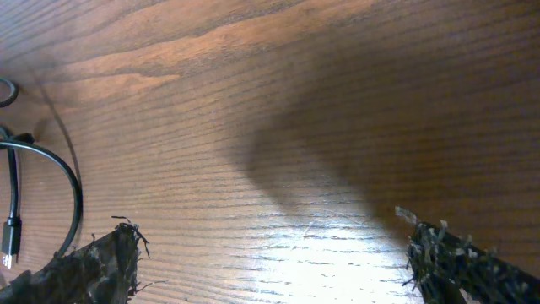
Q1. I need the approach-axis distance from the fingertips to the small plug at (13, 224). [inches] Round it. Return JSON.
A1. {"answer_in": 5}

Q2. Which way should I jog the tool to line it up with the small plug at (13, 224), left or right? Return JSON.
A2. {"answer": "left"}

